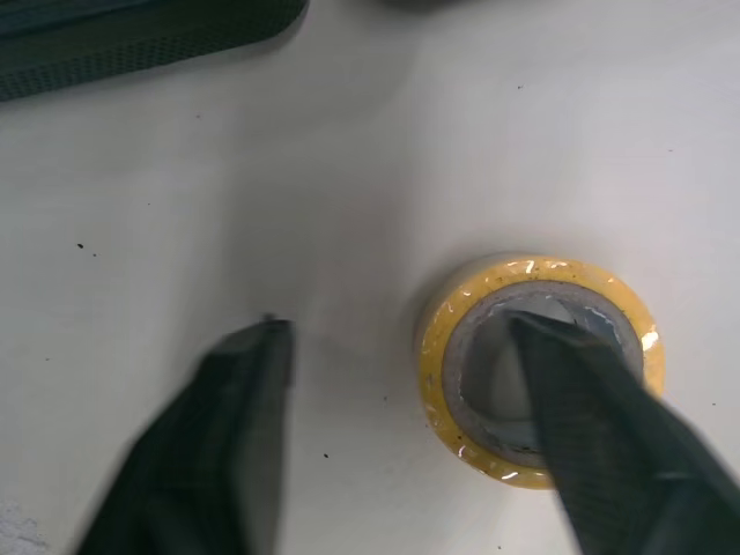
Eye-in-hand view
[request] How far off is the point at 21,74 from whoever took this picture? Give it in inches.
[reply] about 3.5 inches
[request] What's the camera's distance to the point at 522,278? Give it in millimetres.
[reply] about 93 millimetres
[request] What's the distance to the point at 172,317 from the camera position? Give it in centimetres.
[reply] about 10.6 centimetres
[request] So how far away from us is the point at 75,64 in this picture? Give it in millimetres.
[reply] about 90 millimetres
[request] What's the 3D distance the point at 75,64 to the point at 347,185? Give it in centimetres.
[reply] about 5.8 centimetres
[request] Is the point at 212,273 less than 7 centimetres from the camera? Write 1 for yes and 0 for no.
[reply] 0
